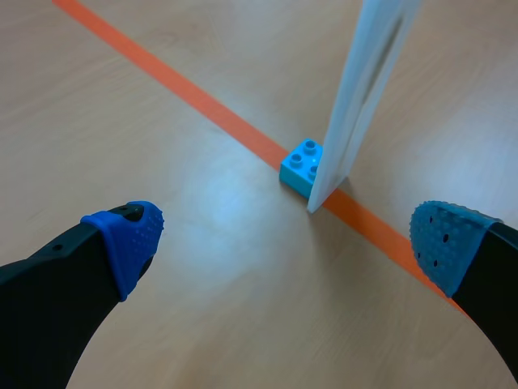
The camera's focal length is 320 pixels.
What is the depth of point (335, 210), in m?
0.216
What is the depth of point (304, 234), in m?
0.207
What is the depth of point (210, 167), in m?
0.229
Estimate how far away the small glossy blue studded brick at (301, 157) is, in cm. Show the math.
Real size ≈ 3.6 cm
Opposite edges: (293, 188), (306, 138)
Apparent size = √((306 − 293)² + (188 − 138)²) = 52 px
Depth = focal length × real size ÷ apparent size = 320 × 3.6 ÷ 52 = 22.2 cm
